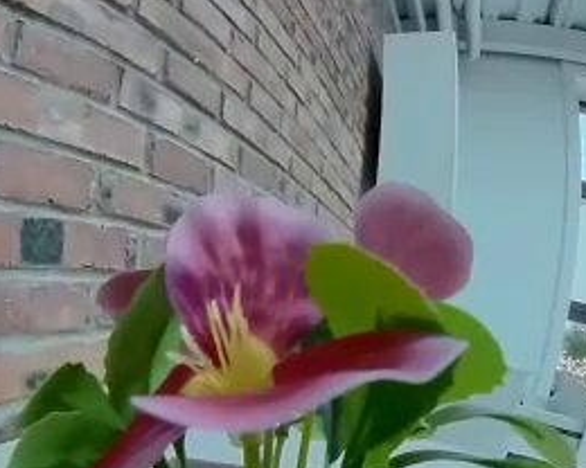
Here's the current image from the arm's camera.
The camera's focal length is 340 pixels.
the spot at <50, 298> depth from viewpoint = 26.7 centimetres
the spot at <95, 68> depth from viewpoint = 32.7 centimetres
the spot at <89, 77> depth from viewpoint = 32.0 centimetres
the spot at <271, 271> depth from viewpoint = 8.2 centimetres
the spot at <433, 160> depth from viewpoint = 123.6 centimetres
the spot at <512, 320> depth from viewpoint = 186.7 centimetres
